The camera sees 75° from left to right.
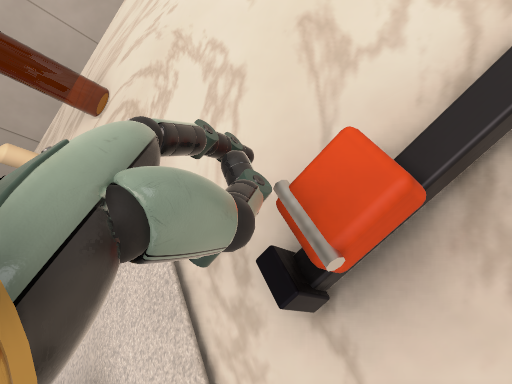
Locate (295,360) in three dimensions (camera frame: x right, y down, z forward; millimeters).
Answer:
(25, 107, 213)

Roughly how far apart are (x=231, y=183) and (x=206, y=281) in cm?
17.7

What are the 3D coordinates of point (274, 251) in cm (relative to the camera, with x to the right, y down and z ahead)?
(1.1, 3.5, 19.9)

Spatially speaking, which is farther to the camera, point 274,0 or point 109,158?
point 274,0

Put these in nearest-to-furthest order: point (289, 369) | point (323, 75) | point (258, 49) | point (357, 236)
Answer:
1. point (357, 236)
2. point (289, 369)
3. point (323, 75)
4. point (258, 49)

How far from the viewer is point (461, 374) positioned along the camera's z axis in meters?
0.15

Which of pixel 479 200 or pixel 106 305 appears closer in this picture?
pixel 479 200

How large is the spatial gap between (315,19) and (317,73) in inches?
2.42

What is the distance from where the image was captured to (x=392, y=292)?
18.6 cm

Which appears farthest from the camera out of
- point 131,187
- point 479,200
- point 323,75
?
point 323,75

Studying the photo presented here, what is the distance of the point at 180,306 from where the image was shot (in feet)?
0.94

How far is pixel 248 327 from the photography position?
0.24 meters

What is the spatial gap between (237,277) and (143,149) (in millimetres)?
191

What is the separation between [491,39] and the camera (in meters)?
0.19

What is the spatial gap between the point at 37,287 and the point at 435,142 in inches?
7.09

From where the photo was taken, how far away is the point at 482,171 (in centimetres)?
17.5

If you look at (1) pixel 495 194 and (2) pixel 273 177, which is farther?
(2) pixel 273 177

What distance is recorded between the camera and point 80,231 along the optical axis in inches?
2.46

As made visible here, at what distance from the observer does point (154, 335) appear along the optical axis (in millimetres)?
299

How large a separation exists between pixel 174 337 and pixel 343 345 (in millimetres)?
150

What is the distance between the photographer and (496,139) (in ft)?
0.55

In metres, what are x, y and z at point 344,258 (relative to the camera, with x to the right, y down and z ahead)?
(0.042, 0.031, 0.158)

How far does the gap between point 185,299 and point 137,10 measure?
628mm
